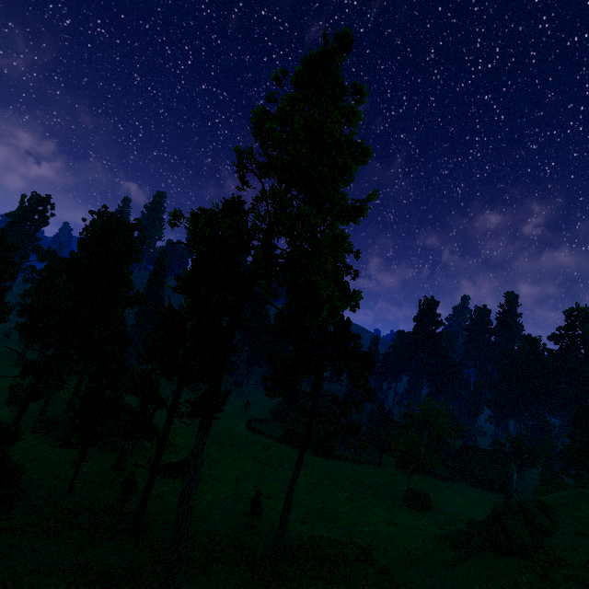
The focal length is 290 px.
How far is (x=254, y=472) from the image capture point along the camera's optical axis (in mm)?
46562

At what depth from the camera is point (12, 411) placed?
45.6m

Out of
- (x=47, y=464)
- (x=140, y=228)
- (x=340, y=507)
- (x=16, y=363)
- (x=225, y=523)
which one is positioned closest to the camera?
(x=225, y=523)

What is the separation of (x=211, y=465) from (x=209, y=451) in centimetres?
559

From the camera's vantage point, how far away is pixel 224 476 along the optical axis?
42.8 metres

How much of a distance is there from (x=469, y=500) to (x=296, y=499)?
136 feet

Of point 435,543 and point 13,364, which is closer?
point 435,543

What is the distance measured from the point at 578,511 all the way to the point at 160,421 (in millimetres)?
62475

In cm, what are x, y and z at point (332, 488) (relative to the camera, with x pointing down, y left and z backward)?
(3158, -622, -4800)

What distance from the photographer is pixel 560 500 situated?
2970 cm

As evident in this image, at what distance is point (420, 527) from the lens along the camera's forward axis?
35.6 meters

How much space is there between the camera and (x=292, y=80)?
23.6 meters

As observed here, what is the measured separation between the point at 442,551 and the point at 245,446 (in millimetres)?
36222

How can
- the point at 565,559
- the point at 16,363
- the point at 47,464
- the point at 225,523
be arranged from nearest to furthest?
the point at 565,559
the point at 225,523
the point at 47,464
the point at 16,363

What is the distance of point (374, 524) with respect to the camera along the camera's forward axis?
115 ft

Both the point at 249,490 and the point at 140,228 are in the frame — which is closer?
the point at 249,490

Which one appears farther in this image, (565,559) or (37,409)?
(37,409)

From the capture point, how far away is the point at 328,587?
22.8 m

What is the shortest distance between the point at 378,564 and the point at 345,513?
1176 centimetres

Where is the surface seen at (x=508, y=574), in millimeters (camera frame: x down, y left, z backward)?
(20013, -15281, -21031)

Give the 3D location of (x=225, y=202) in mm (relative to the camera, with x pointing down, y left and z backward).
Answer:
(-9829, 7286, -31297)

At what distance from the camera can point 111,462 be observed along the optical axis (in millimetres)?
40250

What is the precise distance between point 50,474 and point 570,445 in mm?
97658
